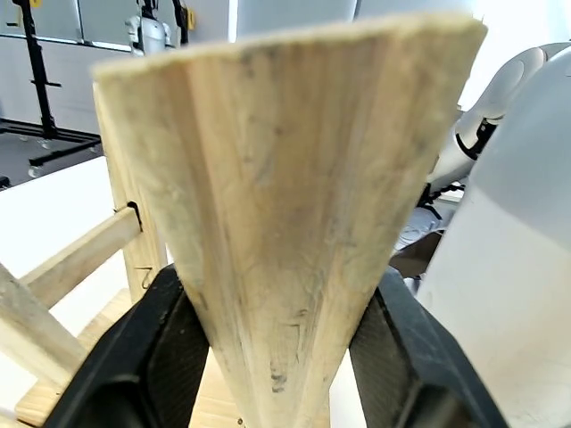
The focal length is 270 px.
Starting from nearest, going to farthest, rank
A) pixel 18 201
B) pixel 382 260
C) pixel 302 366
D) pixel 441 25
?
1. pixel 441 25
2. pixel 382 260
3. pixel 302 366
4. pixel 18 201

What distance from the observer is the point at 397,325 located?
0.058 m

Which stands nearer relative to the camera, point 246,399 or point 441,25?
point 441,25

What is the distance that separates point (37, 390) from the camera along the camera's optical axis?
0.219m

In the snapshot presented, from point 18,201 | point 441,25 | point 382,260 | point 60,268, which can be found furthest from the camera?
point 18,201

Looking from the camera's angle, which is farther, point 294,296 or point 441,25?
point 294,296

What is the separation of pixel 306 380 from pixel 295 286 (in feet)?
0.135

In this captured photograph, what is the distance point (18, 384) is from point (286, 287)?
317mm

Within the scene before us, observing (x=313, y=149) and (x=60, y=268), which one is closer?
(x=313, y=149)

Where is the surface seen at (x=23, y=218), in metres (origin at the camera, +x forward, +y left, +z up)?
(0.438, 0.427, 0.025)

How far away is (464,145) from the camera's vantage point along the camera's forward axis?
34.2cm

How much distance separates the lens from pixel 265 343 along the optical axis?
7.4 centimetres

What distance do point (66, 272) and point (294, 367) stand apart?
16.4 cm

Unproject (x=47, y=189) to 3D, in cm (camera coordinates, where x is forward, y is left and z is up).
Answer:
(52.8, 46.5, 8.6)

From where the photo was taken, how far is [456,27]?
0.128 ft

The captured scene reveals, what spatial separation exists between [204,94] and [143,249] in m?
0.231

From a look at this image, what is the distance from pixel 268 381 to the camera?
0.085 metres

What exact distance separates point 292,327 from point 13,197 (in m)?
0.652

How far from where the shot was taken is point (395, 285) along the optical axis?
67mm

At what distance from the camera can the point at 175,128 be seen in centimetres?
4.6

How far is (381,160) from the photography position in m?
0.049

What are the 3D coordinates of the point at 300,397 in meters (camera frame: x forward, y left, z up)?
(0.091, -0.005, -0.055)

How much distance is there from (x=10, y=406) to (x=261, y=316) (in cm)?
29.9
